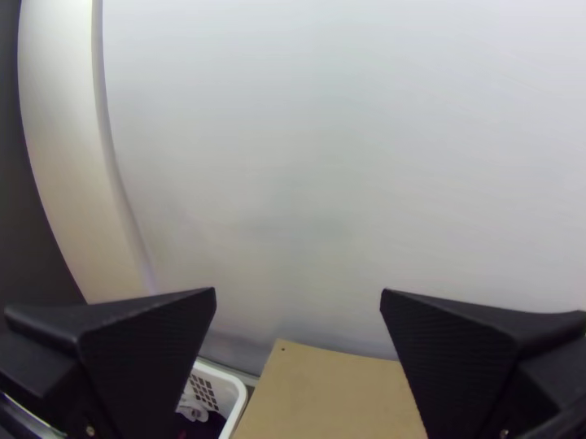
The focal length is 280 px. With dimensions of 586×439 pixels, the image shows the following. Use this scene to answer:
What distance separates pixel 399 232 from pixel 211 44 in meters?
0.486

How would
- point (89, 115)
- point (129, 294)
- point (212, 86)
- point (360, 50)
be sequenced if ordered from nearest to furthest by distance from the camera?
1. point (360, 50)
2. point (212, 86)
3. point (89, 115)
4. point (129, 294)

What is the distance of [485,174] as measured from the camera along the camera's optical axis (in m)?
0.397

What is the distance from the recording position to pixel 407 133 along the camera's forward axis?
0.409 m

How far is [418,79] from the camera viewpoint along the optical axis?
0.362 m

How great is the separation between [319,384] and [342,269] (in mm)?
259

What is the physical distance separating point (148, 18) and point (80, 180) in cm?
50.1

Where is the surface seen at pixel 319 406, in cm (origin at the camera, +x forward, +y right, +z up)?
(47.7, 5.3, -38.1)

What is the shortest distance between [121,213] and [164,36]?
460 mm

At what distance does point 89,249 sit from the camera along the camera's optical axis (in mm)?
787

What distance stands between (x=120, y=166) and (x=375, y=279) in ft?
2.152

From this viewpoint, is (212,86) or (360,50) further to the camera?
(212,86)

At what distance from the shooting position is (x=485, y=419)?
0.041 m

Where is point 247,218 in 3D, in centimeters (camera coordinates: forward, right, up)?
(56.5, -9.1, 0.3)

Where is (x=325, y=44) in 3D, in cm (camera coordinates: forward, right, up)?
(37.5, 5.0, 27.4)

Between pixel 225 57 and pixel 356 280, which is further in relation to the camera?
pixel 356 280

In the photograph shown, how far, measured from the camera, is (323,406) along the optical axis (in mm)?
476

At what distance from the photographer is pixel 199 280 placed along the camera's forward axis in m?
0.696

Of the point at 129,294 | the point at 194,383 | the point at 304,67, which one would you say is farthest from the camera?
the point at 129,294

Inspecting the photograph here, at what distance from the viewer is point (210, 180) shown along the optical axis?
54.5cm

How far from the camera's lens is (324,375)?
0.545 meters

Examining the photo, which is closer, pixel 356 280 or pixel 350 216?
pixel 350 216

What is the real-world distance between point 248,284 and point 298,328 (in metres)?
0.173
